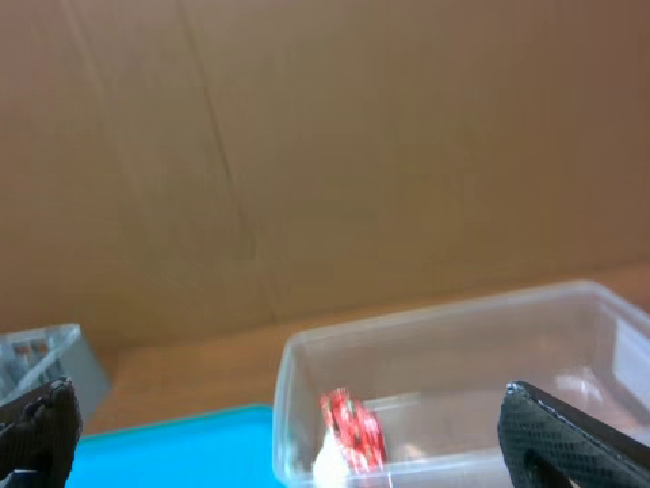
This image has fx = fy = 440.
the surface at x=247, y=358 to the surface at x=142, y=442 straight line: 18 cm
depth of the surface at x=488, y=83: 56 cm
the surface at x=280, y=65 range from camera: 55 cm
